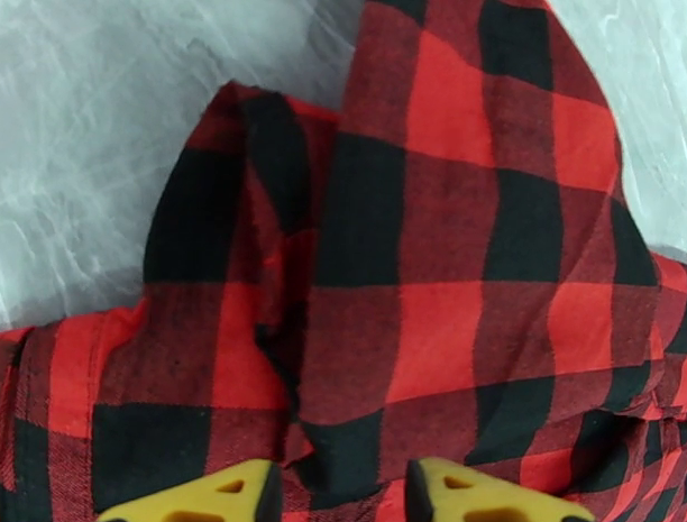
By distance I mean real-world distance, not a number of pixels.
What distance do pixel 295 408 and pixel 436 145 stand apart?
0.295ft

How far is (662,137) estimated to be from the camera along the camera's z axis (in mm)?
225

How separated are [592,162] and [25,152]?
204mm

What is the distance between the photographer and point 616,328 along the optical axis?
0.183 metres

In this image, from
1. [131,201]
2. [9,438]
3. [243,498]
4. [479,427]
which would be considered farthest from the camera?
[479,427]

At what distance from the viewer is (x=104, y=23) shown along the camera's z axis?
120 mm

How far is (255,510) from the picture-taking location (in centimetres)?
7.0

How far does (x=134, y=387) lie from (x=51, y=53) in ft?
0.348

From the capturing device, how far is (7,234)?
0.386 ft

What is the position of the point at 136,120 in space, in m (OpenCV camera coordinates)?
(-0.063, -0.042, 0.129)

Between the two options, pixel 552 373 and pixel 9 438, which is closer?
pixel 9 438

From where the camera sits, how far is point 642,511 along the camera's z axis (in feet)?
0.819

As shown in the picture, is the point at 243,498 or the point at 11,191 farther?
the point at 11,191

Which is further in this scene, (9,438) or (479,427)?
(479,427)

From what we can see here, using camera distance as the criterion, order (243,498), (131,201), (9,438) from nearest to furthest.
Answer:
(243,498) → (9,438) → (131,201)

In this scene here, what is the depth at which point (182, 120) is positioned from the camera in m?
0.134

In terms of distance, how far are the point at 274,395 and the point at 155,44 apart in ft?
0.382

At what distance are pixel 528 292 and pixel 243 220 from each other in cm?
10.1

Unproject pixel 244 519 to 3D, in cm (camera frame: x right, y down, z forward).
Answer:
(-1.6, 4.2, 6.7)

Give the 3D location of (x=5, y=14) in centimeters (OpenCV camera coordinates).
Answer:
(-11.2, -8.0, 10.5)

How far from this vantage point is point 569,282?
0.168m

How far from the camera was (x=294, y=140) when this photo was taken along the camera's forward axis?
0.442ft

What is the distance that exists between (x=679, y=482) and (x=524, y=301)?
0.283 meters
